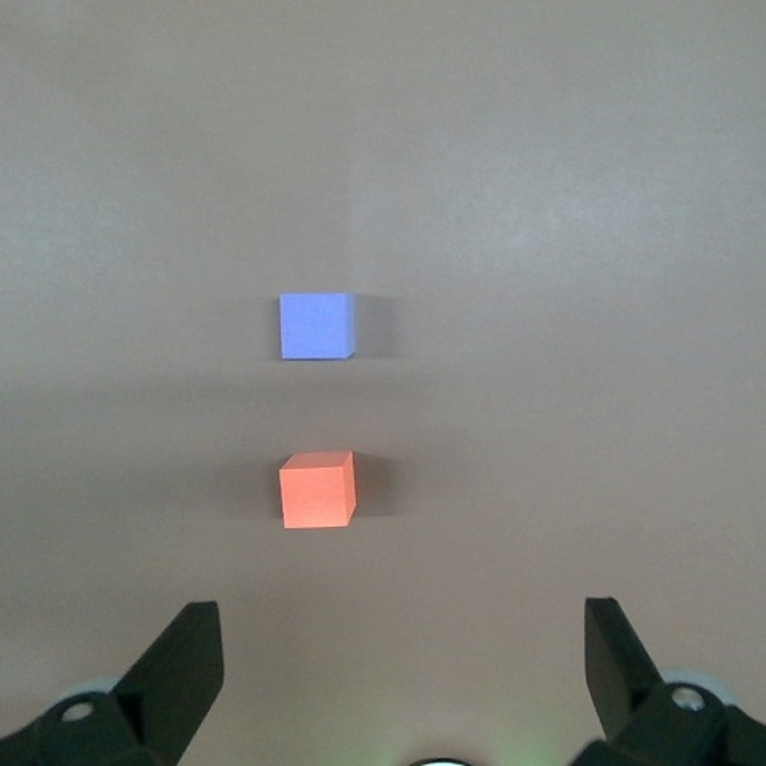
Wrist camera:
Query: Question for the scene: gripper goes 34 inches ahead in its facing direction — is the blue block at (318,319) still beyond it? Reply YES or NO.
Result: NO
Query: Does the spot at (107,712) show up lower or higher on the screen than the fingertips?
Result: In the picture, the spot at (107,712) appears lower than the fingertips.
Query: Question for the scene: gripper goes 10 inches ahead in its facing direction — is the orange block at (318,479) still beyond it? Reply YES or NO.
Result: YES
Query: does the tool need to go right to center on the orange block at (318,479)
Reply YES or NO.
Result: NO
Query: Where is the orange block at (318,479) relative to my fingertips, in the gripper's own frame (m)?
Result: Shift 0.11 meters left, 0.08 meters down and 0.43 meters forward.
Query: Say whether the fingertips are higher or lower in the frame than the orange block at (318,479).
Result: The fingertips are lower in the frame.
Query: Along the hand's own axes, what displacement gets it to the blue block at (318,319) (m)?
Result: The hand-frame displacement from the fingertips to the blue block at (318,319) is 0.10 meters left, 0.07 meters up and 0.42 meters forward.
